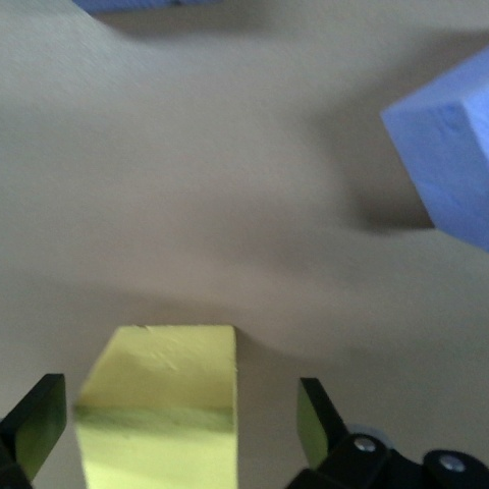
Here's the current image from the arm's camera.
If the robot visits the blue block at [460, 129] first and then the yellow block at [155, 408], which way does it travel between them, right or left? left
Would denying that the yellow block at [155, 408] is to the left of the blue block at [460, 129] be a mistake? yes
